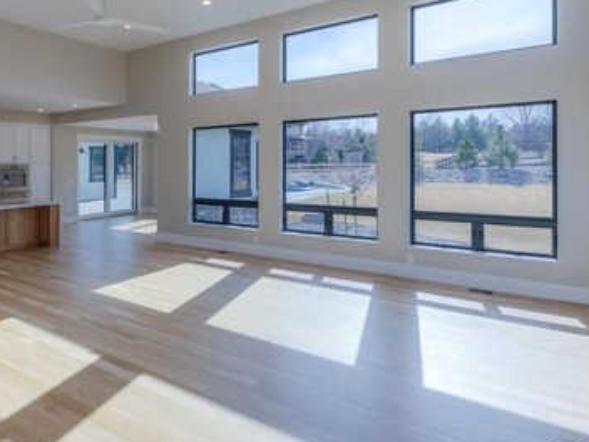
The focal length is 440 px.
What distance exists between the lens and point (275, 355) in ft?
11.8

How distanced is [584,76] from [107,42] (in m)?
7.57

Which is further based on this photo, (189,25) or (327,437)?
(189,25)

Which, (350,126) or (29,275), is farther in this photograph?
(350,126)

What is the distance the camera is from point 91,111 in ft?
30.7

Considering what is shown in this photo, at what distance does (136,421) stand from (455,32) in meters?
5.89

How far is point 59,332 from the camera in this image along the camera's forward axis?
3.67 meters

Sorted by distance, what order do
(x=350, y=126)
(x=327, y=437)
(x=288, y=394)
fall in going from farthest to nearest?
1. (x=350, y=126)
2. (x=288, y=394)
3. (x=327, y=437)

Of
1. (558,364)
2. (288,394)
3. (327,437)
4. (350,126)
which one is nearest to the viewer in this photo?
(327,437)

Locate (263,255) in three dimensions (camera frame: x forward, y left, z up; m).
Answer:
(7.59, 0.60, -0.58)

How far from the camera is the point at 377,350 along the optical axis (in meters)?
3.84

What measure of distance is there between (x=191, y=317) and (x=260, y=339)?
84 cm

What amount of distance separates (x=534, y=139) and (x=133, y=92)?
711 centimetres

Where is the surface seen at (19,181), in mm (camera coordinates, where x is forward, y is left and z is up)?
(9162, 6431, 911)

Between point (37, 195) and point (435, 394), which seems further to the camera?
point (37, 195)

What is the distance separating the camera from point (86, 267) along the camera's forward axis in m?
6.15

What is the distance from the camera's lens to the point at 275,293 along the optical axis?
5330 mm

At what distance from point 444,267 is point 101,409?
4.82 metres

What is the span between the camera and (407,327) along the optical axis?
4.44m

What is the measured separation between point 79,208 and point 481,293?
9.41m

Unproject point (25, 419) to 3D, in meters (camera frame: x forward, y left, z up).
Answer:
(2.40, 1.60, -1.18)

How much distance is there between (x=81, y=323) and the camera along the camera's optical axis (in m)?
3.91

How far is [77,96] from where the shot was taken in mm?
7792
